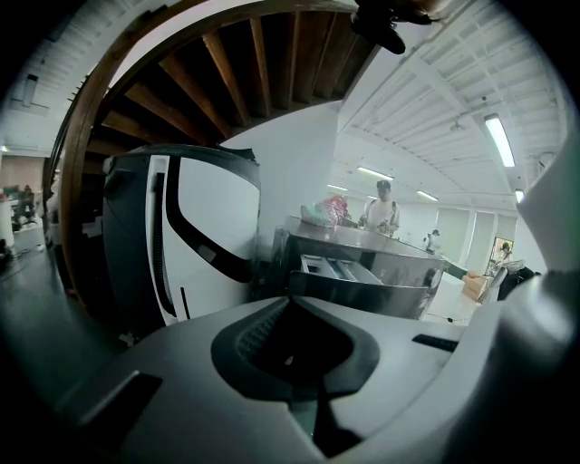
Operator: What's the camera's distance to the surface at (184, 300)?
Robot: 40.9cm.
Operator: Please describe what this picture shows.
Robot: A fisheye view of a large white room shows a tall white and black cabinet-like unit beneath a staircase, a shiny counter with an open compartment, and people in the background.
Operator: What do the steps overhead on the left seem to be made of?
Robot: They seem to be made of wood.
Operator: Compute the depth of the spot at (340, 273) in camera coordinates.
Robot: 29.0cm.
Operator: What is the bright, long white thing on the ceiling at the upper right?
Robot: It is a ceiling light that is switched on.
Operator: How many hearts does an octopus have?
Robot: An octopus has three hearts.
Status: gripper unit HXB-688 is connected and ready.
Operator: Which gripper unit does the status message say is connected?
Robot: The connected gripper unit is HXB-688.
